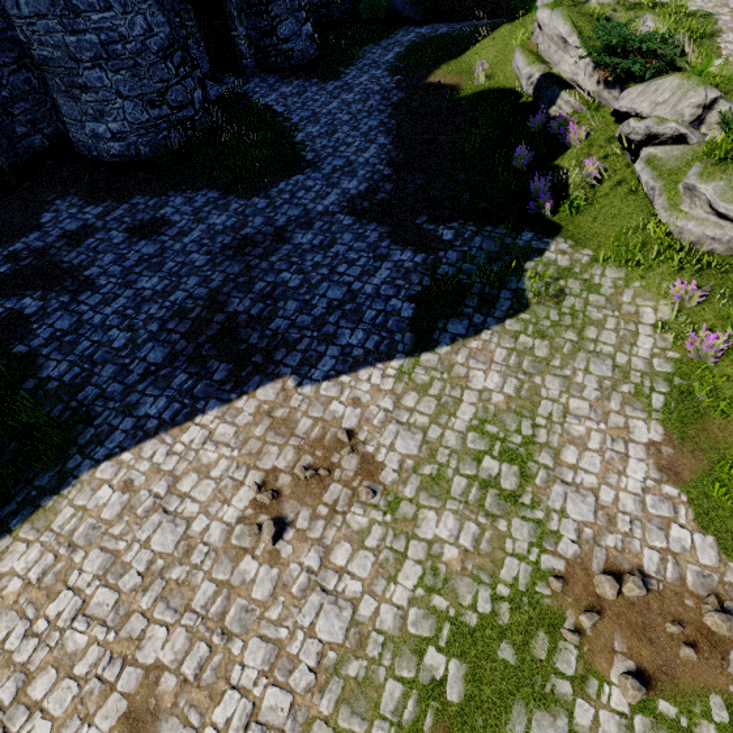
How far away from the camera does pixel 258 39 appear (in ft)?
57.0

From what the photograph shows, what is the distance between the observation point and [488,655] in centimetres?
530

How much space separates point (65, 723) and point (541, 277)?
10.5 metres

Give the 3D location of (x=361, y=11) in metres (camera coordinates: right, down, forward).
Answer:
(-0.24, -18.51, 21.21)

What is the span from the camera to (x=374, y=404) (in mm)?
7505

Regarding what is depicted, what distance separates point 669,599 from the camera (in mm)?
5484

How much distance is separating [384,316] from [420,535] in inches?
171

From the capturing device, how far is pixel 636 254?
29.4 feet

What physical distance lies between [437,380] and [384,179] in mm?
7580

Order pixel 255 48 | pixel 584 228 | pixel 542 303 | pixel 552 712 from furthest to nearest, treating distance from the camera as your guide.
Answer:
pixel 255 48
pixel 584 228
pixel 542 303
pixel 552 712

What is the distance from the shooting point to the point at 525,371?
303 inches

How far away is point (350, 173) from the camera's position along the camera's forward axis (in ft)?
41.6

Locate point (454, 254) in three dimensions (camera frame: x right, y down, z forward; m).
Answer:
(2.09, -2.67, 9.75)

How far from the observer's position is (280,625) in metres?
5.66

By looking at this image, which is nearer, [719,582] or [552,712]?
[552,712]

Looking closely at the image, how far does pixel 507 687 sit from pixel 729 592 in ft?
10.7

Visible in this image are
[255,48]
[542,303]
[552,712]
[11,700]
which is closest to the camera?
[552,712]

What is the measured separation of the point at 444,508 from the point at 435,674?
2019 millimetres

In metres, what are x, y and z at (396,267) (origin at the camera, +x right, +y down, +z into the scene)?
(0.72, -2.32, 9.61)

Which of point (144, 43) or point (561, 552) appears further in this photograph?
point (144, 43)

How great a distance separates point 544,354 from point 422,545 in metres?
4.23

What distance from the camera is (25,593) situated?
6.12 m

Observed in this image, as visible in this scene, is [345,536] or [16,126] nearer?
[345,536]
